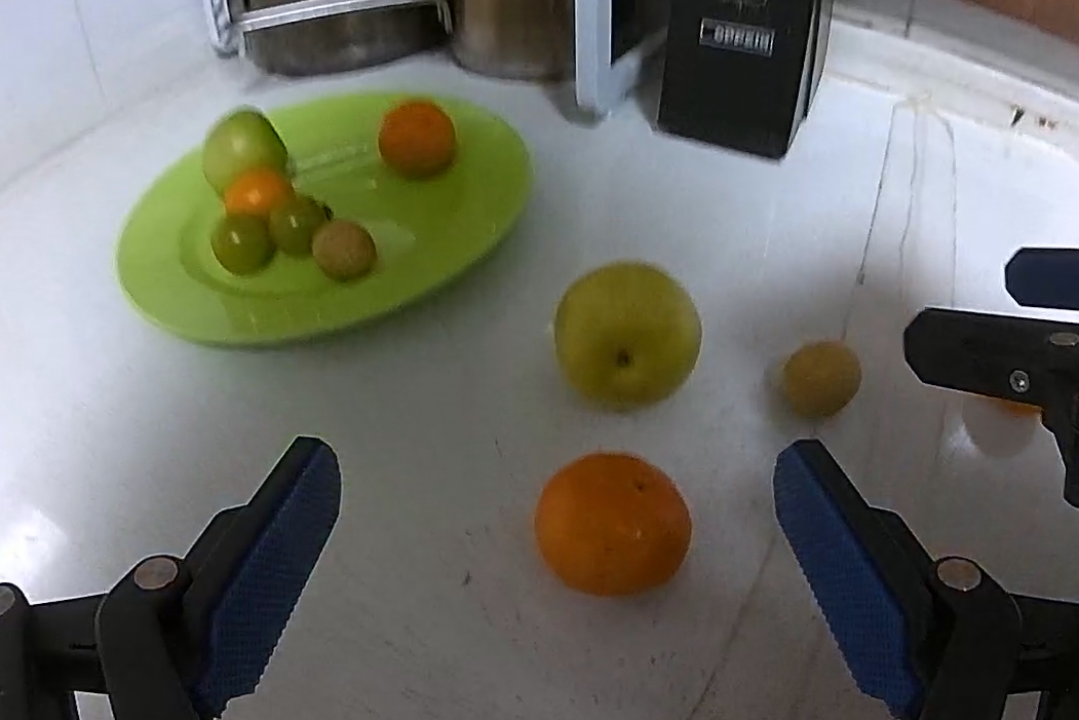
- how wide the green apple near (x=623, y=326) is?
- about 4.7 centimetres
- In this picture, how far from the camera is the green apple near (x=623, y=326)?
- about 19.5 centimetres
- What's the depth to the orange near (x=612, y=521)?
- about 14.8 centimetres
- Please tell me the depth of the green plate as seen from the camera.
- about 28.8 centimetres
